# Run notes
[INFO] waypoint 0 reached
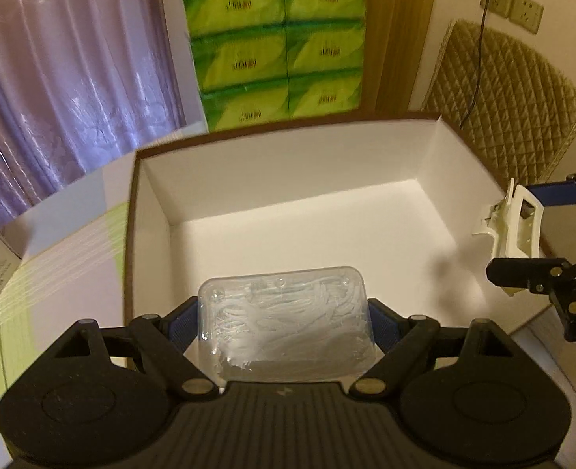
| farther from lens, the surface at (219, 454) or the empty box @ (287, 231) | the empty box @ (287, 231) |
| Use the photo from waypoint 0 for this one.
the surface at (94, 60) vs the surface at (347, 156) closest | the surface at (347, 156) |
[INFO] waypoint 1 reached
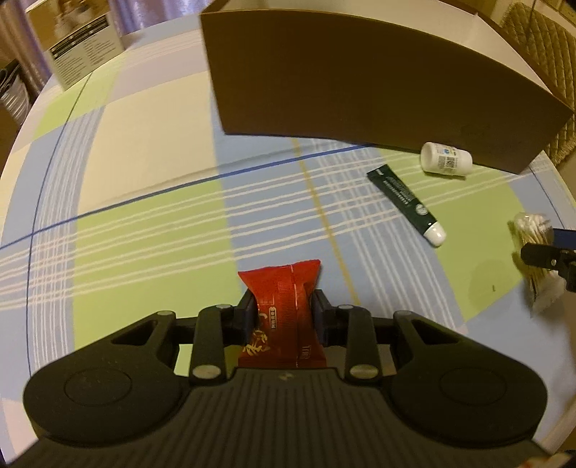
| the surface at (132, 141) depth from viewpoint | 23.3 cm |
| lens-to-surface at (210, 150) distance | 22.6 cm |
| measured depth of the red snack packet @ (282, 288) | 14.1 cm |
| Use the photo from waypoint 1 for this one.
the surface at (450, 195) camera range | 21.0 cm |
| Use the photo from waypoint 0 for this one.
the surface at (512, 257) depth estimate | 13.4 cm |
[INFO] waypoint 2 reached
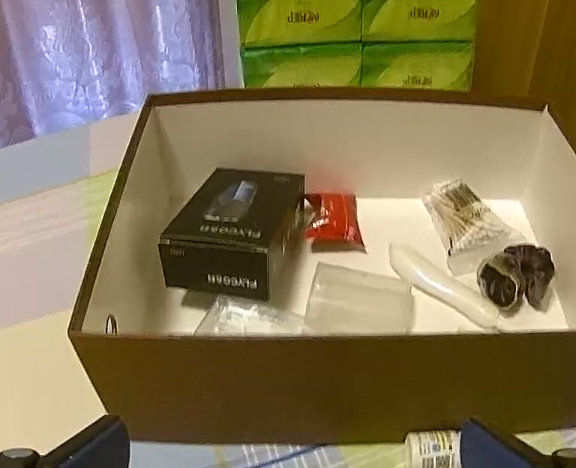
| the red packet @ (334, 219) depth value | 46.6 cm |
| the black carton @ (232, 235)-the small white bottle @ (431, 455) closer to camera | the small white bottle |
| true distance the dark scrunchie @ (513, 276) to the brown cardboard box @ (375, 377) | 17.3 cm |
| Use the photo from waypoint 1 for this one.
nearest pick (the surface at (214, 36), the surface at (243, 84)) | the surface at (214, 36) |
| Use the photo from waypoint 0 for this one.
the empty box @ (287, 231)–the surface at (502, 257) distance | 22.8 cm |
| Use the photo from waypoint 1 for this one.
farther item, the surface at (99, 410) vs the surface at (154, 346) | the surface at (154, 346) |
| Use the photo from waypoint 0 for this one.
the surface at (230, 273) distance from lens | 29.4 cm |
